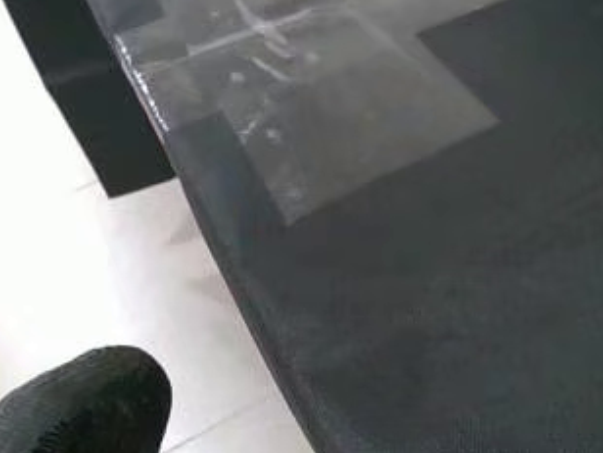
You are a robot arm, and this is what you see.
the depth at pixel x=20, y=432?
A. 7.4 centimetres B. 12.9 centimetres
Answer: A. 7.4 centimetres
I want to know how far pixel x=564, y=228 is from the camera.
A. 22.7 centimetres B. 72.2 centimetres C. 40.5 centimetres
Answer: A. 22.7 centimetres
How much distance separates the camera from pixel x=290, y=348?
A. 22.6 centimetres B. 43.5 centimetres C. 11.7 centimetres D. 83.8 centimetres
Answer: A. 22.6 centimetres
